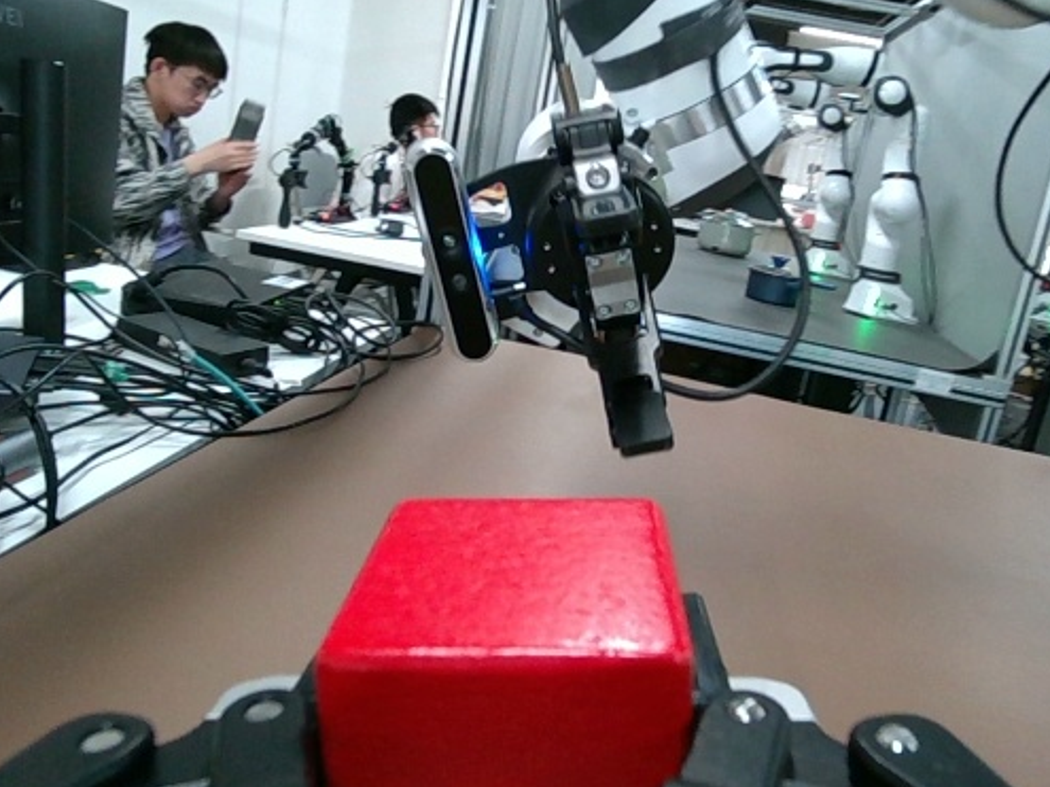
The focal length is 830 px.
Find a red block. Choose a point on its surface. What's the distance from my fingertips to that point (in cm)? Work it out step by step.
Where the fingertips would meet: pixel (525, 636), depth ≈ 16.4 cm
Red block: pixel (508, 654), depth ≈ 11.0 cm
Forward = object depth - fingertip depth = 11.0 - 16.4 = -5.4 cm
Right of the fingertips ≈ 0.1 cm
Down from the fingertips ≈ -1.8 cm
Total distance = √(forward² + right² + down²) = √((-5.4)² + 0.1² + (-1.8)²) = 5.7 cm
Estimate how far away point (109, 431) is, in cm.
81.3
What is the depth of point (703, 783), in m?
0.09
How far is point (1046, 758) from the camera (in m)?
0.55
